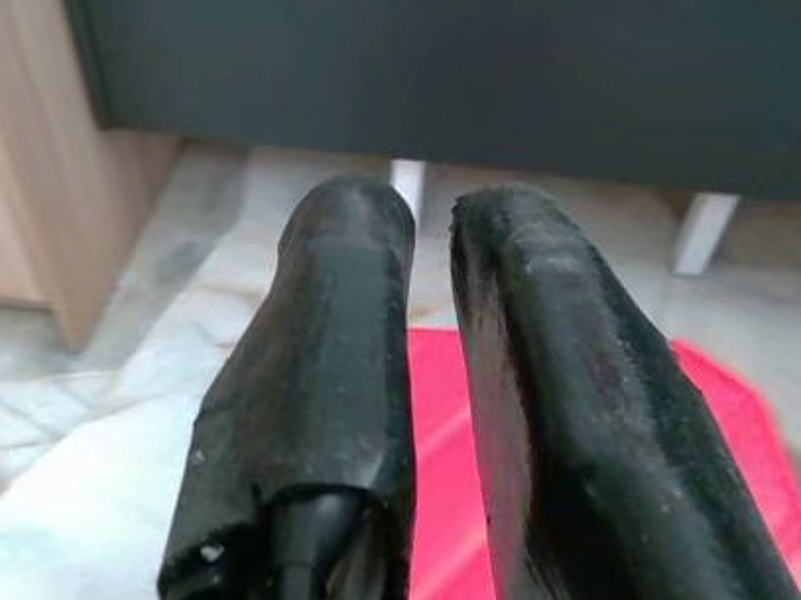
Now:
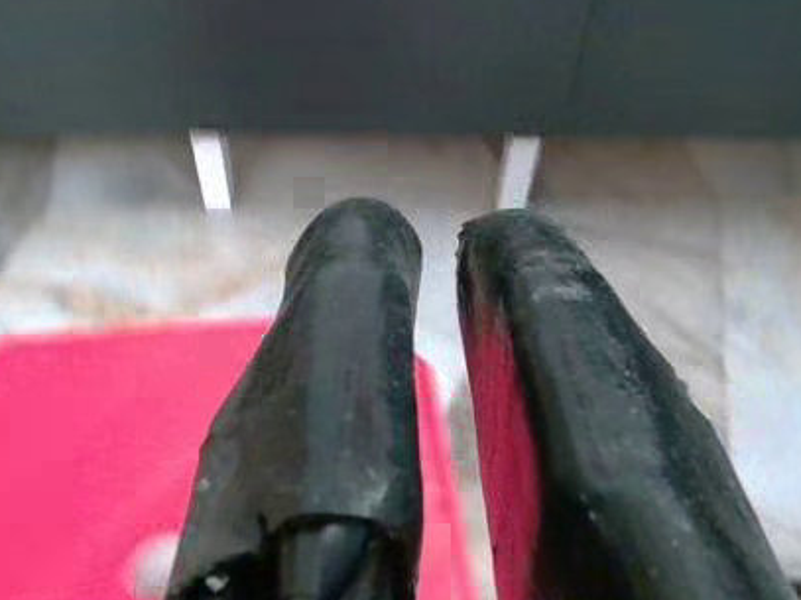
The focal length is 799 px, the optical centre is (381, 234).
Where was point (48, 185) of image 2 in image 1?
[241, 195]
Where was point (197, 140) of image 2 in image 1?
[402, 172]
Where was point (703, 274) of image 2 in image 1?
out of view
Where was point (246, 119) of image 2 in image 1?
[465, 150]
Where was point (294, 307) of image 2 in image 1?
on the gripper
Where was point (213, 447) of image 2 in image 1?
on the gripper
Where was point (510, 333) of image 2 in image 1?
on the gripper
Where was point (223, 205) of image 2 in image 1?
hidden
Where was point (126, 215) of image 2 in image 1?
hidden
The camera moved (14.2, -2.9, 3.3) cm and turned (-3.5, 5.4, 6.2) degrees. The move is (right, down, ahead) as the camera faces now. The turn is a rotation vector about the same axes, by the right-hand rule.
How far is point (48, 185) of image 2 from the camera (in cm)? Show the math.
Match in image 1: (241, 195)
Lens distortion: small
Corrected for the turn = (241, 195) rotated by (3.5, -5.4, -6.2) degrees = (155, 164)
Shift in x = 155 − 48 = 107 px
Pixels from centre = 155 − 381 = -226 px
Depth = (focal length × move right − pixels from centre × move ahead) / shift = (799 × 14.2 − (-226) × 3.3) / 107 = (11345.8 − (-745.8)) / 107 = 12091.6 / 107 = 113.0 cm
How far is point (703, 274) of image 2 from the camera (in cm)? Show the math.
Match in image 1: out of view, so can't triangulate
Depth by eye ≈ 103.9 cm
